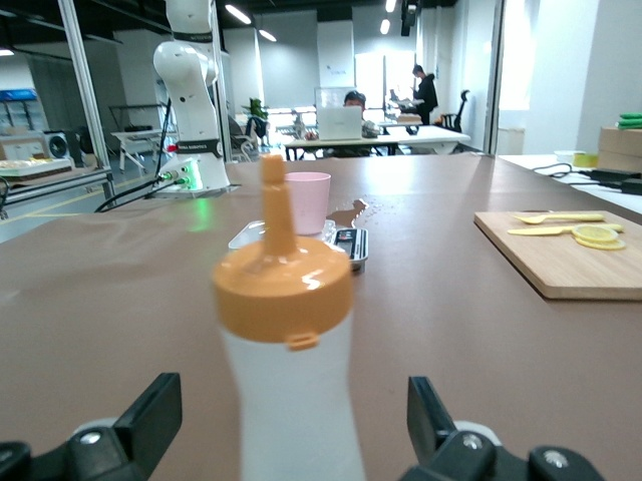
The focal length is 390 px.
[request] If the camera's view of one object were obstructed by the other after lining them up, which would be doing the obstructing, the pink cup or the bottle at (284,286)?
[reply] the bottle
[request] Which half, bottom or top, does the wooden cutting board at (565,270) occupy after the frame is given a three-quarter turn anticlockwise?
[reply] bottom
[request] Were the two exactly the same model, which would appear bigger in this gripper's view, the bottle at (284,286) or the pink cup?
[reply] the bottle
